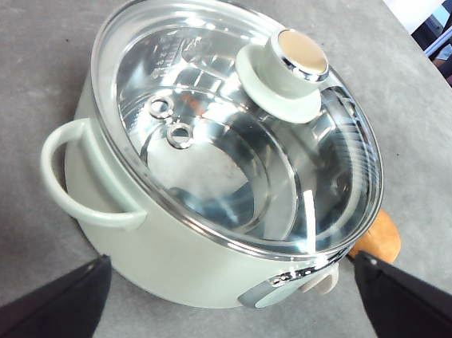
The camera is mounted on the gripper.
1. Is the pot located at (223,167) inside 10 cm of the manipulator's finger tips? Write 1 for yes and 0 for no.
0
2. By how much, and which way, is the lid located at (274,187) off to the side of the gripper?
4.3 cm right
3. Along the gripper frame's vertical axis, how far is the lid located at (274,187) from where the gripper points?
5.9 cm down
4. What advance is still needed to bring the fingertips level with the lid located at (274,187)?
Approximately 24.8 cm
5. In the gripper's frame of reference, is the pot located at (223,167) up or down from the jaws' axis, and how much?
4.2 cm down
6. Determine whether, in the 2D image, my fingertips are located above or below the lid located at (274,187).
Below
